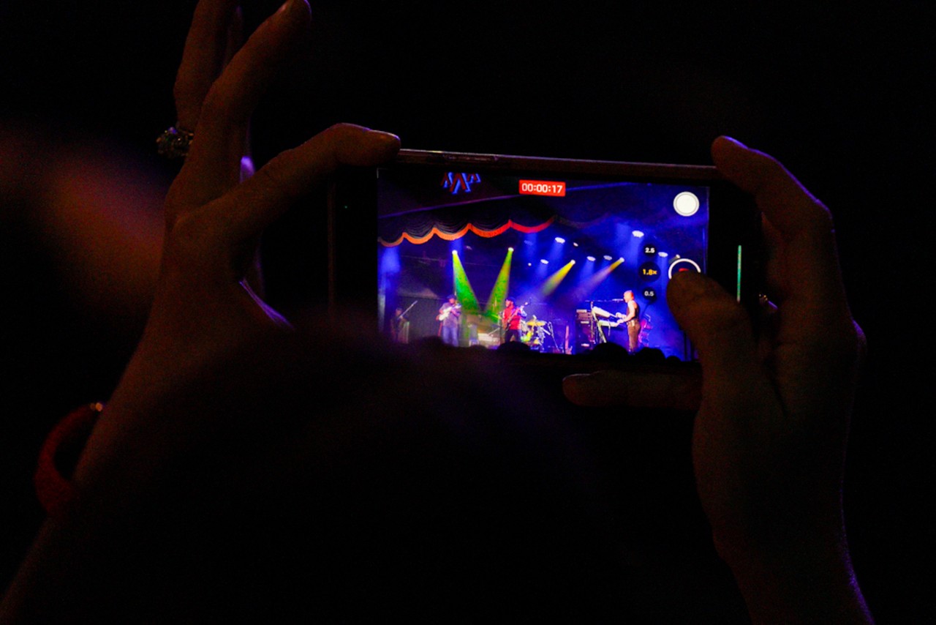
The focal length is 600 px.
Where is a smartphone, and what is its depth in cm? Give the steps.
Pixel: (534, 247)
Opposite edges: (333, 247), (759, 251)
Span in pixels = √((759 - 333)² + (251 - 247)²) = 426 px
Real span ≈ 15.3 cm
Distance from the camera = focal length × real span / span in pixels = 600 × 15.3 / 426 = 21.5 cm
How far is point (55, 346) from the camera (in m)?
0.25
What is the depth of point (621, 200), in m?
0.21
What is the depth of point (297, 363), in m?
0.14
